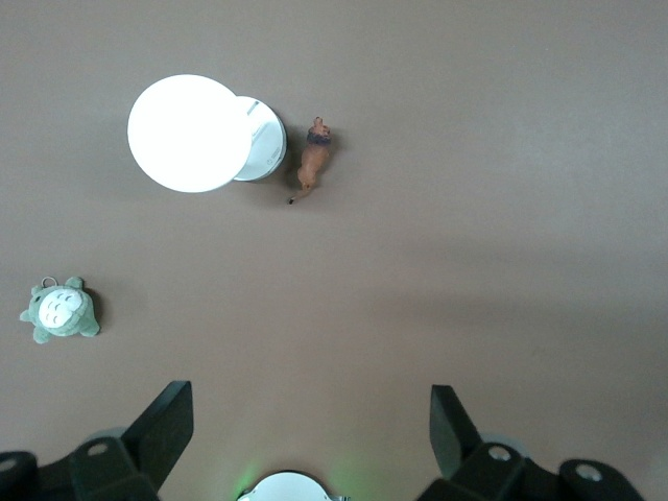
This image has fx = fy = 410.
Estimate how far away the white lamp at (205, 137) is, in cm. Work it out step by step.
True size ≈ 11.1 cm
Edges: (181, 191), (227, 89)
Size in pixels = √((227 − 181)² + (191 − 89)²) = 112 px
Distance = focal length × true size / size in pixels = 410 × 11.1 / 112 = 40.6 cm
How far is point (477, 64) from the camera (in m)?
0.584
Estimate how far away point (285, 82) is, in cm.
59.3
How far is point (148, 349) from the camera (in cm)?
67.5
